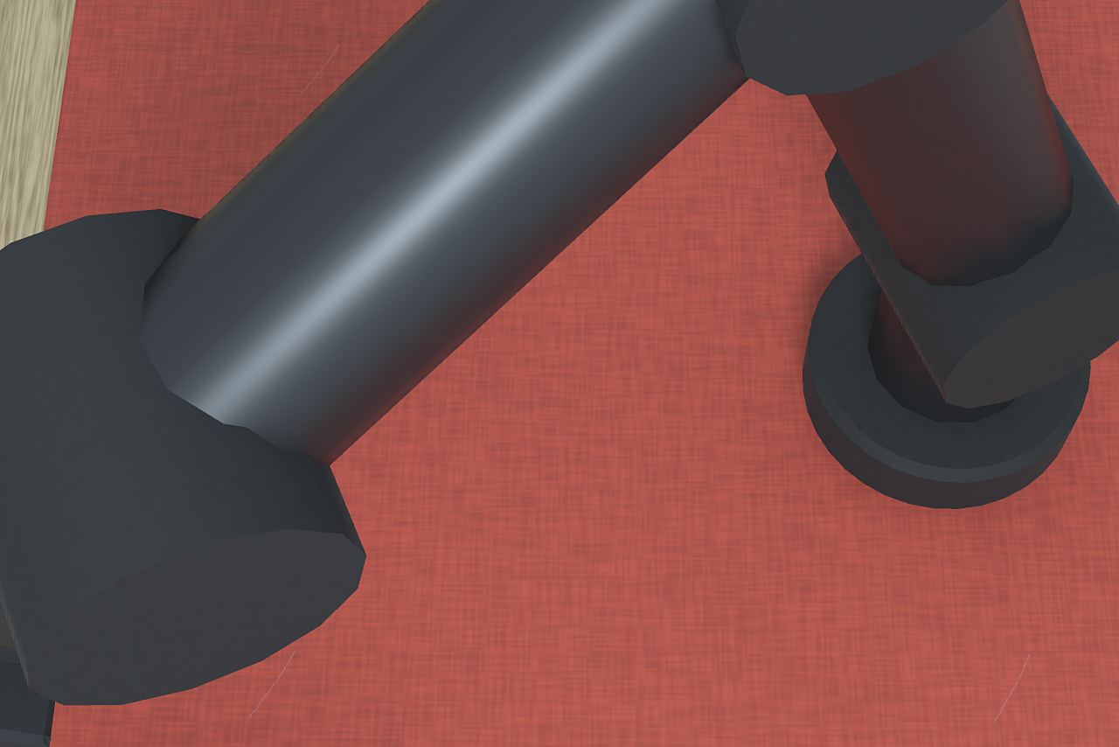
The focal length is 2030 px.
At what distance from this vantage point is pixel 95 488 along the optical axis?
0.456m

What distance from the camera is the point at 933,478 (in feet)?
2.562

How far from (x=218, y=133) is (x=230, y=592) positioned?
0.449 metres

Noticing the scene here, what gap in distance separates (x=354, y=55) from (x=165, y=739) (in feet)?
1.044

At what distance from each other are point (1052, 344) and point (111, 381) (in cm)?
36.3

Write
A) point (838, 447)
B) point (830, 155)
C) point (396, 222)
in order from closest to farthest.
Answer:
point (396, 222), point (838, 447), point (830, 155)

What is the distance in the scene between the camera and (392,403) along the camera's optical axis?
496 millimetres

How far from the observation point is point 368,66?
0.477 meters

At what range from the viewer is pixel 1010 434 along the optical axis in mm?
784

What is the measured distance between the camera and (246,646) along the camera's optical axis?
51.1 centimetres

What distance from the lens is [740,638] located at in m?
0.787

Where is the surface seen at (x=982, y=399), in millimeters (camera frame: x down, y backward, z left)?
(9, -724, -151)

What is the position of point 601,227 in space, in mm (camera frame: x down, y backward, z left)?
(-62, -868, -18)

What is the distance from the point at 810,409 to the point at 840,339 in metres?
0.033

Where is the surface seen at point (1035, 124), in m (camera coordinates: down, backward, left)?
(-0.074, -0.602, -0.141)

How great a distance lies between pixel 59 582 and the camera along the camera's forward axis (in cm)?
45.4

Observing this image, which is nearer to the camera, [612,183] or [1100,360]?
[612,183]

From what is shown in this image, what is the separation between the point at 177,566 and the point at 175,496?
1.6cm

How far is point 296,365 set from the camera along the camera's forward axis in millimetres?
467

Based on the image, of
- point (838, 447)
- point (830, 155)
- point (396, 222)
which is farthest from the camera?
point (830, 155)

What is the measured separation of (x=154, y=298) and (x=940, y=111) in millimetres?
218

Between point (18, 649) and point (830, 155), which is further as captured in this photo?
point (830, 155)
